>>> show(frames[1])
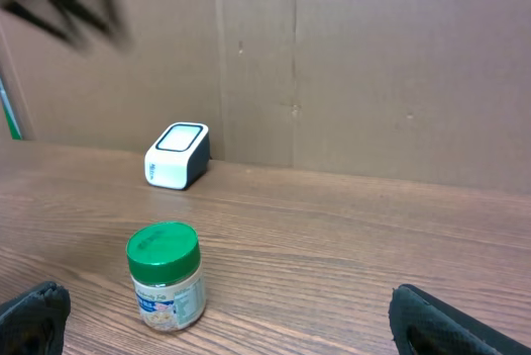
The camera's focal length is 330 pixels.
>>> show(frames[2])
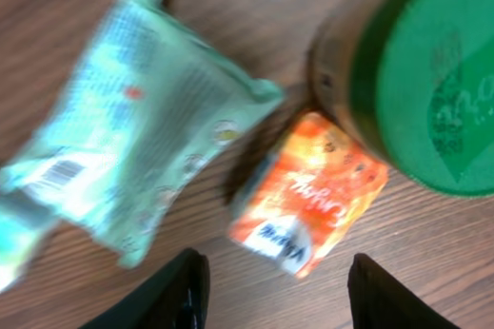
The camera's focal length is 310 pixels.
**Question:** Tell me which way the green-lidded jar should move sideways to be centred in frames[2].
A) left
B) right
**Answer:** A) left

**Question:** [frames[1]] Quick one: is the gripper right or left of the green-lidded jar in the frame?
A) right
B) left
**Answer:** A) right

